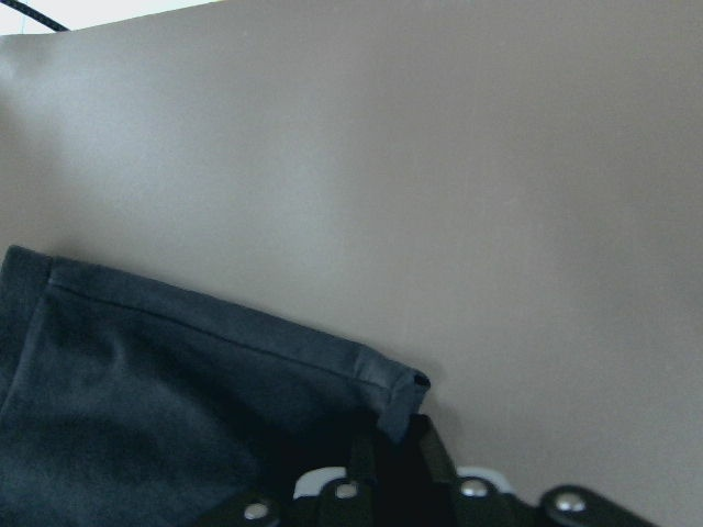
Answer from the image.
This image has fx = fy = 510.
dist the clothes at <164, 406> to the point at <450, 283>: 11 cm.
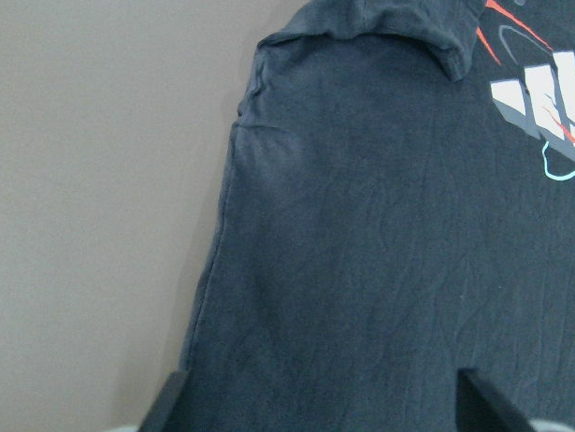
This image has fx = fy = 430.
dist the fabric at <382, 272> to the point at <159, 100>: 24 cm.
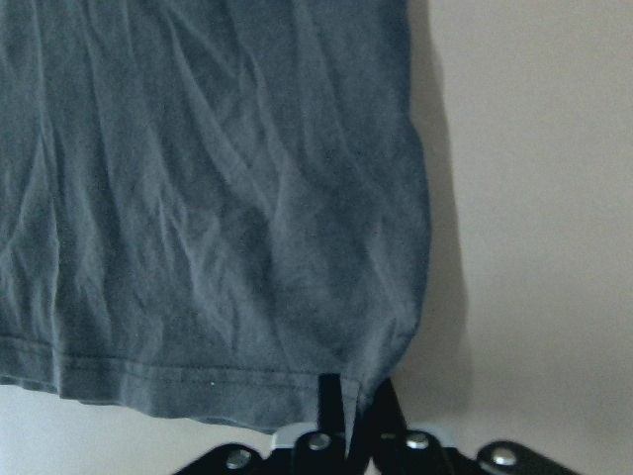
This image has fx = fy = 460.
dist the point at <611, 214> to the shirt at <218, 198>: 12 cm.
